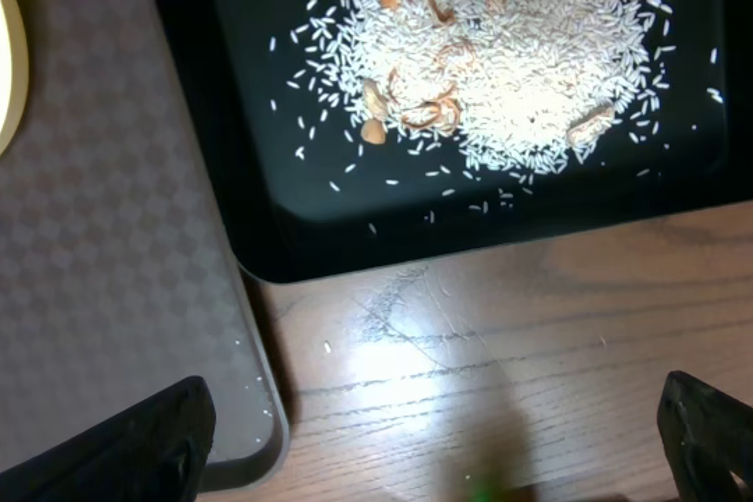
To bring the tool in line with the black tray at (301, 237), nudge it left.
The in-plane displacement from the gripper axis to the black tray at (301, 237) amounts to 7.3 cm left and 3.2 cm down.
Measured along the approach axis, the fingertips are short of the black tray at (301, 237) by 16.8 cm.
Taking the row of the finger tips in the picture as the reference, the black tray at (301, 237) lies above it.
